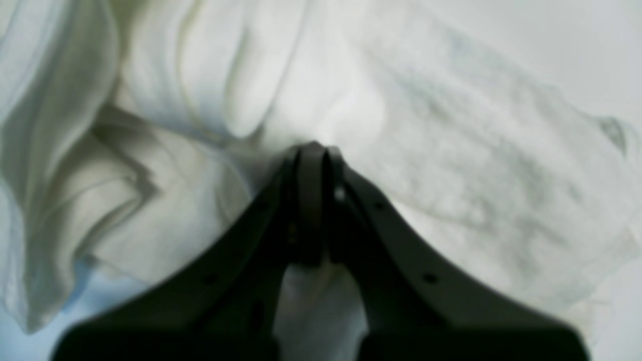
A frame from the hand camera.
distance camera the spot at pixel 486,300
The spot at pixel 486,300 sits about 53 mm away.
